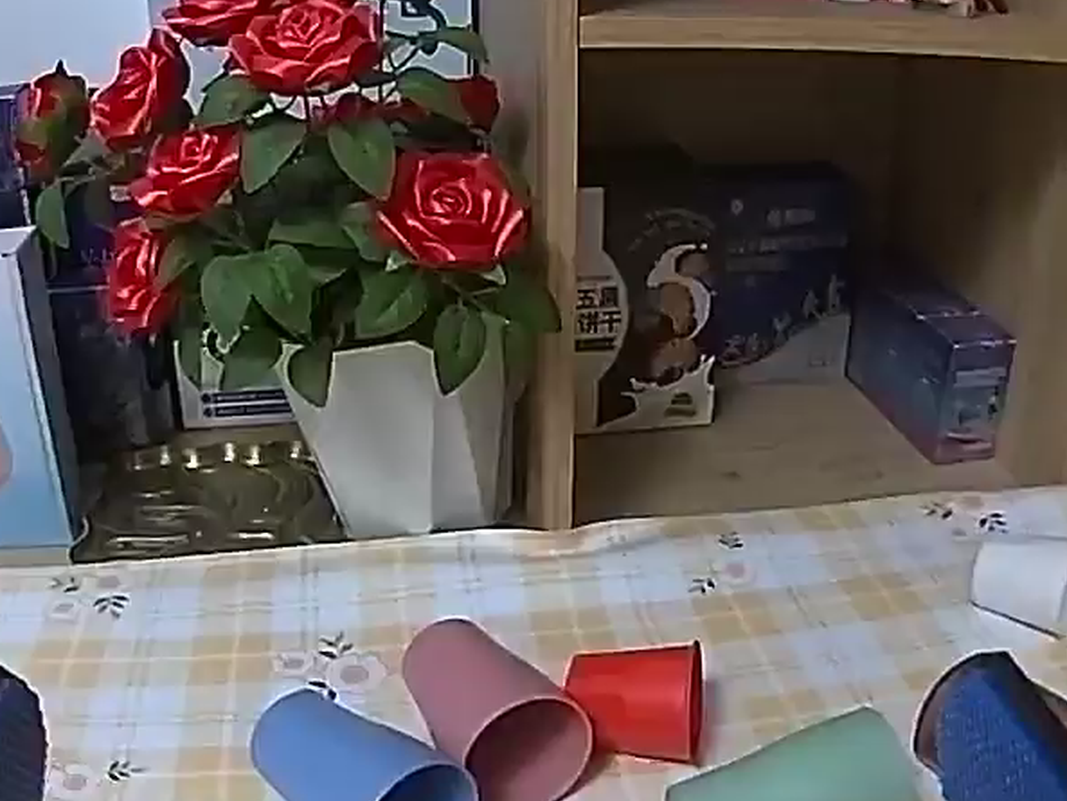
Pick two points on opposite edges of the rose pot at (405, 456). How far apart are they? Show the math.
Real size ≈ 13.2 cm
Edge pixels: (312, 452), (506, 425)
Apparent size = √((506 − 312)² + (452 − 425)²) = 196 px
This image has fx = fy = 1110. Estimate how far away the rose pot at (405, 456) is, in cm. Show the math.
Depth = focal length × real size / apparent size = 1110 × 13.2 / 196 = 74.8 cm
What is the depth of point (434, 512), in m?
0.757
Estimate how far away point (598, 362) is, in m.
0.942
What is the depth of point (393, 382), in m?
0.691
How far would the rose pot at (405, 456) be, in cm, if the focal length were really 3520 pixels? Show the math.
Depth = focal length × real size / apparent size = 3520 × 13.2 / 196 = 237.1 cm
